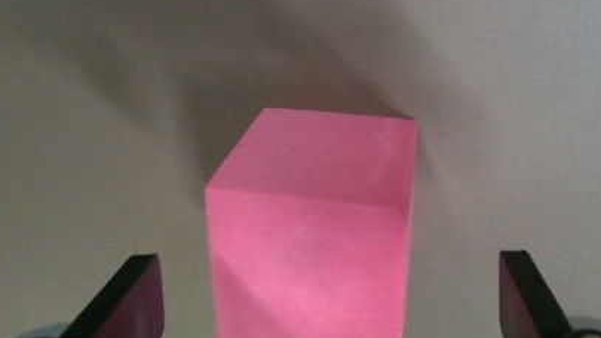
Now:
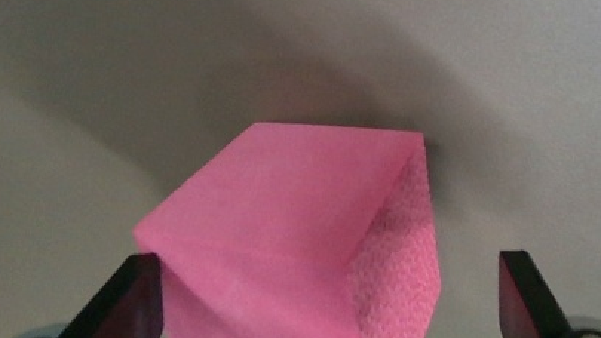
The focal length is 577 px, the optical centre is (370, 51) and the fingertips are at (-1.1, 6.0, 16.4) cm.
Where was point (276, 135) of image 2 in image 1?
[292, 118]
